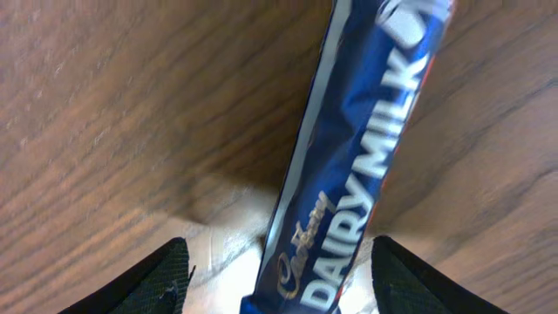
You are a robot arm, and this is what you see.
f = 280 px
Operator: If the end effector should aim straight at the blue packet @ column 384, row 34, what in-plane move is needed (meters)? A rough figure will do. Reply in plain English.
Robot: The alignment correction needed for the blue packet @ column 384, row 34 in the gripper's own frame is 0.03 m right and 0.07 m up.
